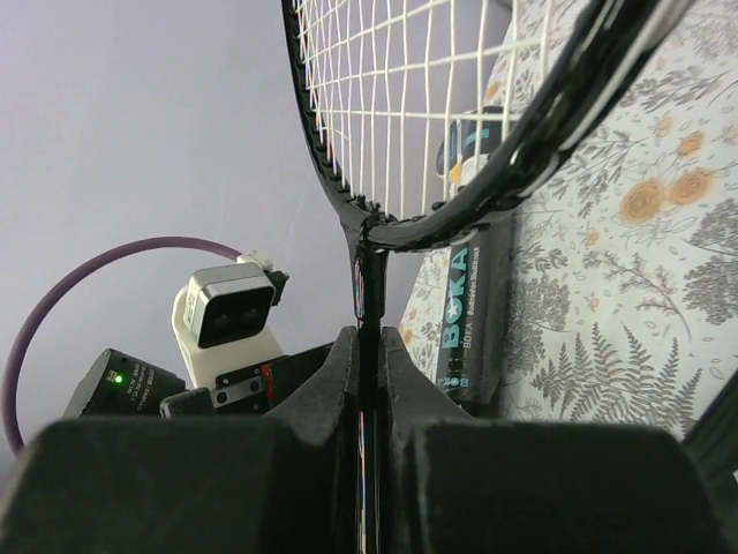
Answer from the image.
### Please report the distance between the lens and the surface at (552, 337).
Its depth is about 0.428 m.

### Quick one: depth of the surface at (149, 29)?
Maybe 0.618 m.

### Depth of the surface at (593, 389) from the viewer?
0.369 m from the camera.

